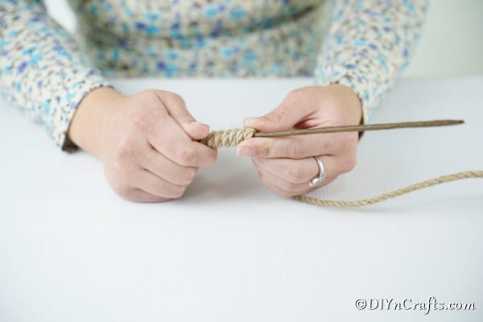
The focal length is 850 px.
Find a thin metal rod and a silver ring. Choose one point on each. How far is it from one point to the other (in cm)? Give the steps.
Thin metal rod: pixel (361, 128), depth ≈ 61.2 cm
Silver ring: pixel (319, 175), depth ≈ 66.1 cm
Difference across the image ≈ 4.3 cm
Depth difference = 66.1 - 61.2 = 4.9 cm
Distance = sqrt(difference across the image^2 + depth difference^2) = sqrt(4.3^2 + 4.9^2) = 6.5 cm
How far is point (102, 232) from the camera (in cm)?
64.7
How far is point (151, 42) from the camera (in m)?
0.88
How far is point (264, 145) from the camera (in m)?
0.63
